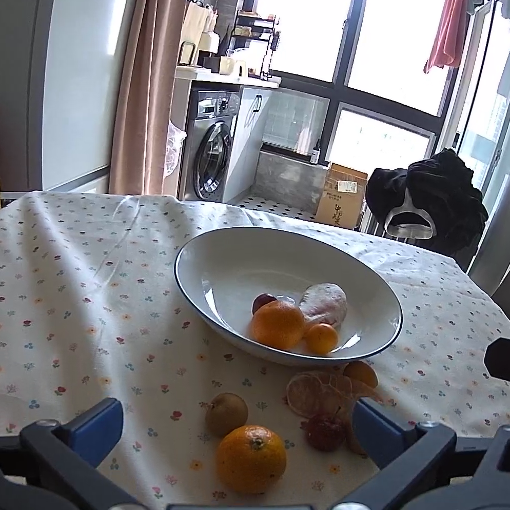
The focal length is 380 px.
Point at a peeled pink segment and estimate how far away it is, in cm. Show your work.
Location: (325, 303)
Edge pixels: (300, 300), (346, 308)
Size in pixels = √((346 − 300)² + (308 − 300)²) = 47 px
Real size ≈ 4.4 cm
Depth = focal length × real size ÷ size in pixels = 380 × 4.4 ÷ 47 = 35.6 cm
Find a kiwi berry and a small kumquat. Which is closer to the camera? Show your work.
Kiwi berry: at (226, 414), depth ≈ 22.4 cm
Small kumquat: at (321, 337), depth ≈ 29.5 cm
Depths: 22.4 < 29.5
Closer: kiwi berry
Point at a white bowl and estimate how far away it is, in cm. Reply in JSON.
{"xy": [238, 257], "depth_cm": 38.5}
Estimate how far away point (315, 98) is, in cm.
249.4
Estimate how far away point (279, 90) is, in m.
2.507
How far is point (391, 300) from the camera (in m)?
0.339
